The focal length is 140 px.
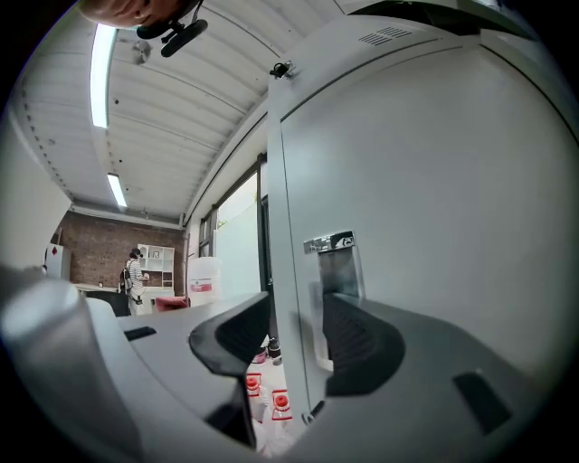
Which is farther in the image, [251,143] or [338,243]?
[251,143]

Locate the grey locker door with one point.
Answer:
[425,227]

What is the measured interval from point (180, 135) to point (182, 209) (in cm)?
249.9

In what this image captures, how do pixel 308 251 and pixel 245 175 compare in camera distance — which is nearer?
pixel 308 251

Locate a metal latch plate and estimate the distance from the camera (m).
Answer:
(330, 243), 0.093 m

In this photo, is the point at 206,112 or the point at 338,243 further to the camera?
the point at 206,112

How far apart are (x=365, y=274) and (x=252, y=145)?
1820mm

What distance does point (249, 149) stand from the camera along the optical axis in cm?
154.3

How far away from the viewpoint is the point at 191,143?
151.4 cm

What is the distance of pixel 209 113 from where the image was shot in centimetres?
119.8

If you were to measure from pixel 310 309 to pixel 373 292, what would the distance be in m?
0.047

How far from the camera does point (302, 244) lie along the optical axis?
0.356 feet

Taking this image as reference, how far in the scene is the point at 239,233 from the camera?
181.7 cm

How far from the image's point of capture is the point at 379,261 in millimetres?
70

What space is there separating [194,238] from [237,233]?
2.122 m

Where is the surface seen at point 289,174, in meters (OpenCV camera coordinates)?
(-0.001, -0.052, 0.131)

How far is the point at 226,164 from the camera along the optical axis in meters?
1.734

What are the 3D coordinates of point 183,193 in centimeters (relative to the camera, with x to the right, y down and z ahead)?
(-245.0, -76.7, 258.2)

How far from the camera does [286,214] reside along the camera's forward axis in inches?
4.97

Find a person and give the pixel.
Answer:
(137, 272)
